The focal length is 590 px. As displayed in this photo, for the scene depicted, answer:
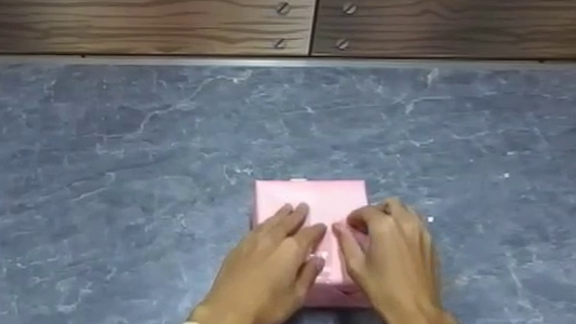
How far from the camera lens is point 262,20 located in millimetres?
847

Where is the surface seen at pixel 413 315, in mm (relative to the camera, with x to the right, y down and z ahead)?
(104, 130, 523)

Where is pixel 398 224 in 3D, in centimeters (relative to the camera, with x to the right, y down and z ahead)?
(9.9, 5.6, 55.6)

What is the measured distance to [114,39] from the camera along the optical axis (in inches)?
33.94

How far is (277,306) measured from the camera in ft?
1.70

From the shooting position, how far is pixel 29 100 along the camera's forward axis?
79.1 cm

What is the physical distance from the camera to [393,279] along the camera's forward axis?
1.767 feet

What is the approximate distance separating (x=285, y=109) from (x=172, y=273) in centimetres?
28.6

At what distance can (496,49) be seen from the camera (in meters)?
0.91

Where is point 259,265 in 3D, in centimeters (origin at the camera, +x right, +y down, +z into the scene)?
(-2.7, 9.2, 52.9)

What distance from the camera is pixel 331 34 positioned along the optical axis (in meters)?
0.88

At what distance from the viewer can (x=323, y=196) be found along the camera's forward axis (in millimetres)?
657

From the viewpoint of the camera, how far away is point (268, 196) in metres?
0.65
